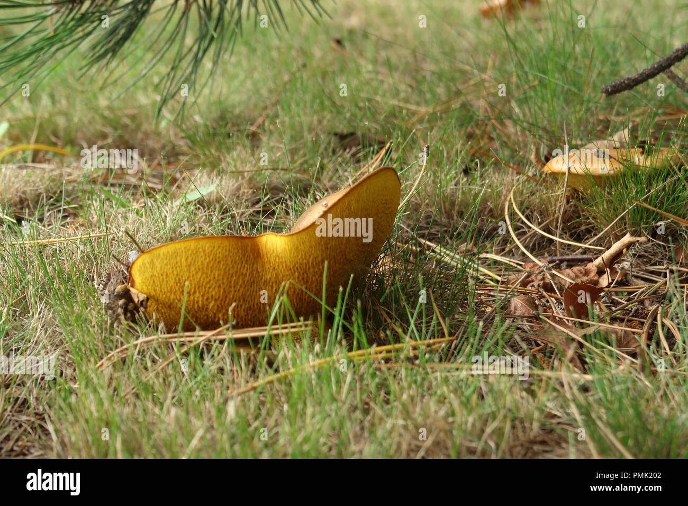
- Give the depth of the mushroom cap near <269, 262> relative to the camera.
A) 15.6 centimeters B) 29.9 centimeters C) 57.5 centimeters D) 8.1 centimeters
- B
- Can you tell me whether the spot at <453, 406> or the spot at <370, 323> is closer to the camera?
A) the spot at <370, 323> B) the spot at <453, 406>
- B
- Depth of the spot at <193, 433> from the viewer?
A) 28.4 centimeters B) 54.8 centimeters C) 7.6 centimeters D) 14.7 centimeters
- A
- what depth is the spot at <317, 245> at
A) 29.7 centimeters B) 57.4 centimeters C) 15.4 centimeters D) 110.9 centimeters
- A
